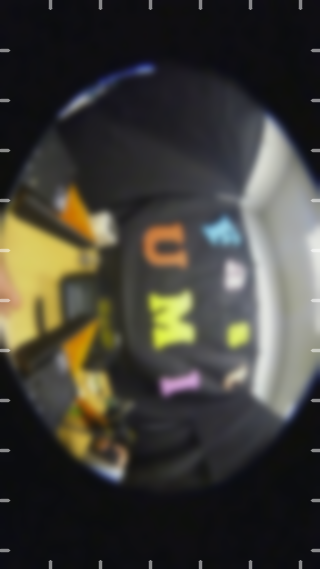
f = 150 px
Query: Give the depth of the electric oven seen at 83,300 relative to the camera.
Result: 496 millimeters
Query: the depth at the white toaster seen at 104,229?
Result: 543 millimeters
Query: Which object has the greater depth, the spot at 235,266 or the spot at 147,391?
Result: the spot at 235,266
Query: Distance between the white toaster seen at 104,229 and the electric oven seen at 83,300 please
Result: 315 millimeters
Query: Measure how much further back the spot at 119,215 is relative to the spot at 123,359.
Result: 132 millimeters
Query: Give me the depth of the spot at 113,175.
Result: 633 millimeters
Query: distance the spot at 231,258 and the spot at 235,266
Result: 68 millimeters
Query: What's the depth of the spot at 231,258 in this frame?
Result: 887 millimeters
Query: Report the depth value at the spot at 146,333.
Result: 767 millimeters
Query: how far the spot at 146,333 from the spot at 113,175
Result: 972 millimeters
